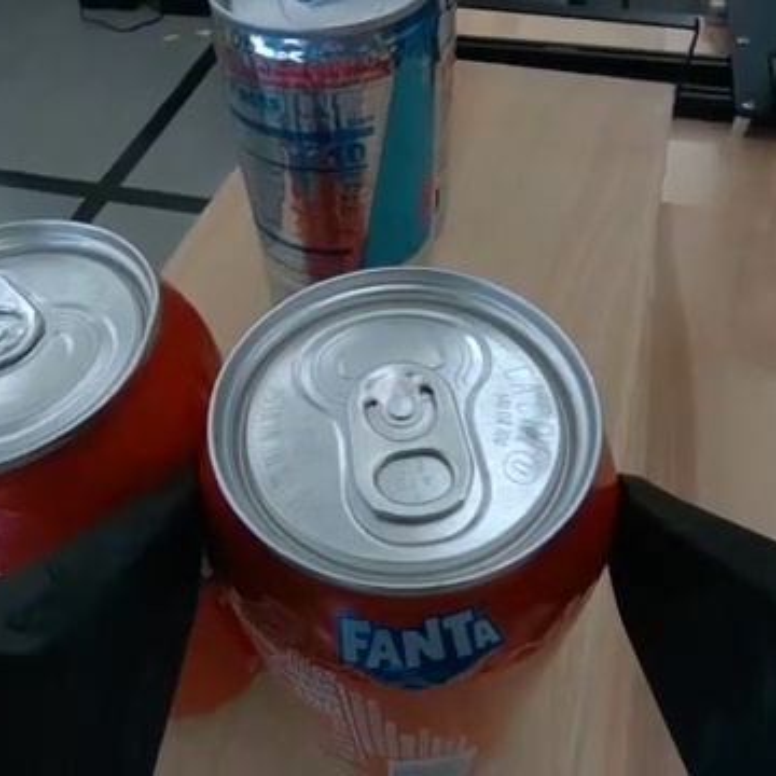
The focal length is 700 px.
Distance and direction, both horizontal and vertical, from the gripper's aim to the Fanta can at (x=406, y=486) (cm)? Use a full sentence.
Getting the TCP in line with the Fanta can at (x=406, y=486) takes 0.4 cm left and 1.4 cm up.
